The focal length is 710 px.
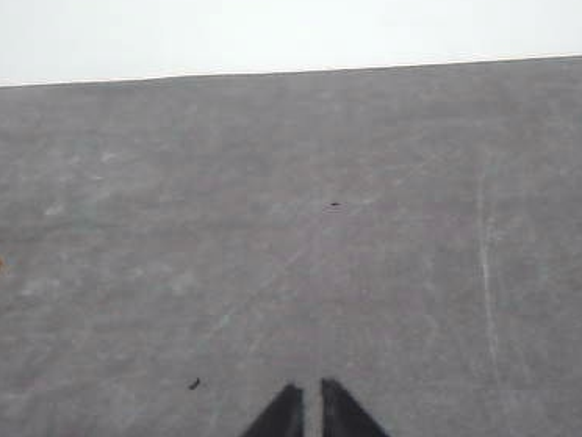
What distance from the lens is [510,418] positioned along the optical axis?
0.933 feet

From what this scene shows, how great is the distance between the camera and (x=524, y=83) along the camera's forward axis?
25.03 inches

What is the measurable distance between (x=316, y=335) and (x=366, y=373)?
36 mm

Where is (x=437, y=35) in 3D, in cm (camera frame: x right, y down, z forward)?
(14.3, -17.8, 69.3)

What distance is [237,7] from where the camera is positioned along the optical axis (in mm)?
680

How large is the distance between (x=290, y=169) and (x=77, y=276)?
0.174 meters

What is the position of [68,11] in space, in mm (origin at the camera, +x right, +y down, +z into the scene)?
(-209, -194, 680)

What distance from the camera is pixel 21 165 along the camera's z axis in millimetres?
537

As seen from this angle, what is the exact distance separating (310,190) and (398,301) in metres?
0.138

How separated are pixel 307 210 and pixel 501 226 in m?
0.119

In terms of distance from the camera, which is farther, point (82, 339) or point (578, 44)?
point (578, 44)

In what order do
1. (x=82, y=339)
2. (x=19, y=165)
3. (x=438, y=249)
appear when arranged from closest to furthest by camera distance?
(x=82, y=339) → (x=438, y=249) → (x=19, y=165)

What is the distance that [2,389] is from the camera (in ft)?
1.045

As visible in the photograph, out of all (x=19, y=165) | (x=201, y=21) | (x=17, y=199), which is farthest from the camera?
(x=201, y=21)

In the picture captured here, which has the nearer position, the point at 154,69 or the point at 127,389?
the point at 127,389

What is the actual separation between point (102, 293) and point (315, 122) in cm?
26.2

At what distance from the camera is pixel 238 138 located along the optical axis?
1.843ft

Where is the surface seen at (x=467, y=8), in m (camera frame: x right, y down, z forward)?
(0.169, -0.201, 0.681)

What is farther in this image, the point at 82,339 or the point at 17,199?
the point at 17,199

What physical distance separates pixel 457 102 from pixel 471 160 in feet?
0.386

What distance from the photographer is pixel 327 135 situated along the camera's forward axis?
55.9cm

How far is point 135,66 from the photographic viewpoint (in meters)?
0.705

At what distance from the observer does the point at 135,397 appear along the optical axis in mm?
309
